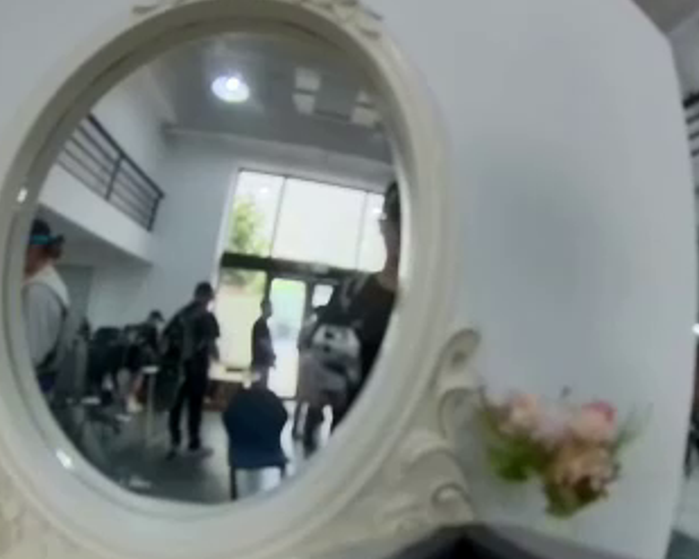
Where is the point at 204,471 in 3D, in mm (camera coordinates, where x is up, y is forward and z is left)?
(-182, 315, 156)

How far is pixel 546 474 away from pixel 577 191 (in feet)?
1.32

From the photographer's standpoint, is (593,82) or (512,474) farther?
(593,82)

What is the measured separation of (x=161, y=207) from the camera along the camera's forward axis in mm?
388

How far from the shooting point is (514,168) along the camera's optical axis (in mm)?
423

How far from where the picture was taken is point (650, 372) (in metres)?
0.40

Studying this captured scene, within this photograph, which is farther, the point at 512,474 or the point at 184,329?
the point at 184,329

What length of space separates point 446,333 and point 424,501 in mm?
182

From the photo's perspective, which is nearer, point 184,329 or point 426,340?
point 426,340

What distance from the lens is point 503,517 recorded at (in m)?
0.32

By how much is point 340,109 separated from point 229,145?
0.434 feet

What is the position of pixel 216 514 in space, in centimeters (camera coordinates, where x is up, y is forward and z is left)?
(-22.1, 29.6, 14.8)

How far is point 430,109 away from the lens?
0.37 m

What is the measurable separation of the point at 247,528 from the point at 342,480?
0.10m

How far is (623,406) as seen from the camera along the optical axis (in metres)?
0.38

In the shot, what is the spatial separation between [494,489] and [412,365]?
7.51 inches

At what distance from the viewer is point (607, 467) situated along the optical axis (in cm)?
22.4

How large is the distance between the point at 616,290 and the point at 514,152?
0.26 metres

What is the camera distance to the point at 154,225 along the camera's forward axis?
15.07 inches

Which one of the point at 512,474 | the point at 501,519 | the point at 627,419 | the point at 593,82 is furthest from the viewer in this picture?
the point at 593,82

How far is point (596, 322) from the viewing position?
15.66 inches

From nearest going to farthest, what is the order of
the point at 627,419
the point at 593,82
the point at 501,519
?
1. the point at 501,519
2. the point at 627,419
3. the point at 593,82

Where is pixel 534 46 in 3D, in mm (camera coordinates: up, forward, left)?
(404, 477, -270)
